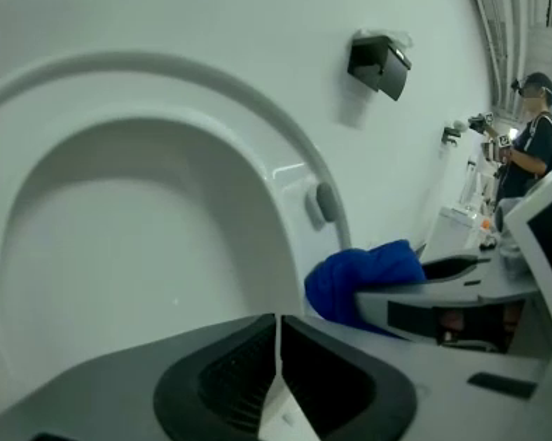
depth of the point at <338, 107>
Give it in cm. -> Somewhere near 50.8 cm.
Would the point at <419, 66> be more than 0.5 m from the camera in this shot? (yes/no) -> yes
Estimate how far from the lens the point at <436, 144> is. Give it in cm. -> 97.8 cm from the camera.
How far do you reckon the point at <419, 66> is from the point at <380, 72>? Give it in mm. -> approx 466 mm
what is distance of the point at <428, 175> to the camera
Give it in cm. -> Depth: 103.9 cm.
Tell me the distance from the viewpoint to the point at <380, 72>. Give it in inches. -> Roughly 16.9 in.
